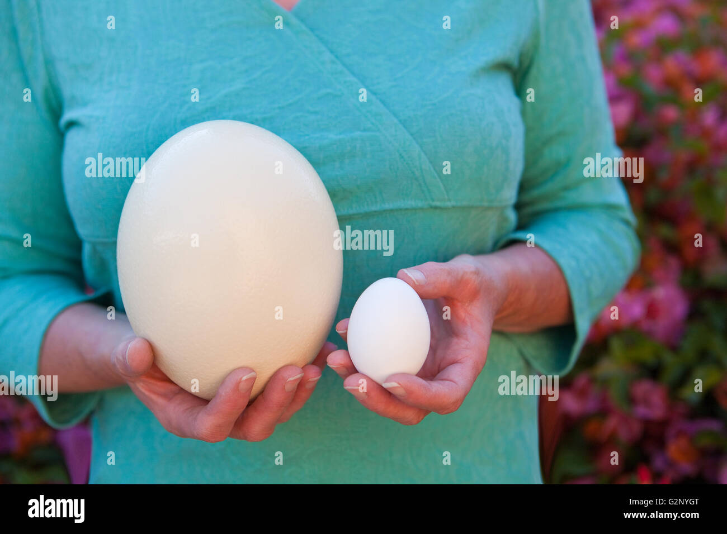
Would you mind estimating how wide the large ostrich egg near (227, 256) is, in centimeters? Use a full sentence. The real-world width of the large ostrich egg near (227, 256) is close to 11.9 centimeters.
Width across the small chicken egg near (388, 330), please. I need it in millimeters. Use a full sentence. To fit around the small chicken egg near (388, 330), the fingers should spread 45 millimeters.
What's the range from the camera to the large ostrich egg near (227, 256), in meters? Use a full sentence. From the lens, the large ostrich egg near (227, 256) is about 0.506 meters away.
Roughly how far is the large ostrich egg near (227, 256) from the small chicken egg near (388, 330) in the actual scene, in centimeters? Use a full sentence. Going straight from the large ostrich egg near (227, 256) to the small chicken egg near (388, 330) covers 9.5 centimeters.
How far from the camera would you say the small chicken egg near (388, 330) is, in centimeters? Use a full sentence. The distance from the camera to the small chicken egg near (388, 330) is 52.2 centimeters.
